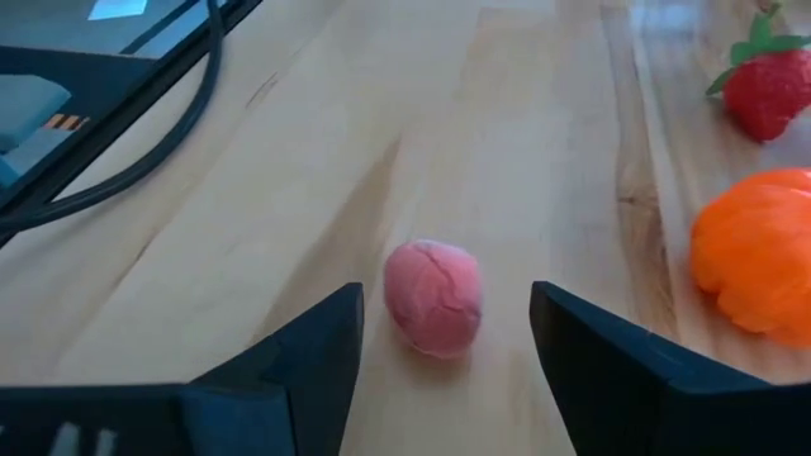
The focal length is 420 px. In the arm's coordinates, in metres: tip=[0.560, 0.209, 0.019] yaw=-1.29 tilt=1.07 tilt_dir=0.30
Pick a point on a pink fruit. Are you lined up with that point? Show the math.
Pink fruit: pixel (435, 295)
Where the gripper would land if lowered straight down: (449, 315)
Error right in the image ≈ -0.004 m
Error up in the image ≈ 0.005 m
Image right, in the arm's axes = (cos(yaw), sin(yaw)) = (cos(-1.29), sin(-1.29)) = (0.277, -0.961)
Image up, in the arm's axes = (-sin(yaw), cos(yaw)) = (0.961, 0.277)
Move = error right × image right + error up × image up = -0.004 × (0.277, -0.961) + 0.005 × (0.961, 0.277) = (0.004, 0.005) m
Target = tip + move = (0.560, 0.209) + (0.004, 0.005) = (0.564, 0.214) m
Length of the move = √(0.004² + 0.005²) = 0.006 m
Lined up (within 0.02 m)? 0.006 < 0.02, so yes
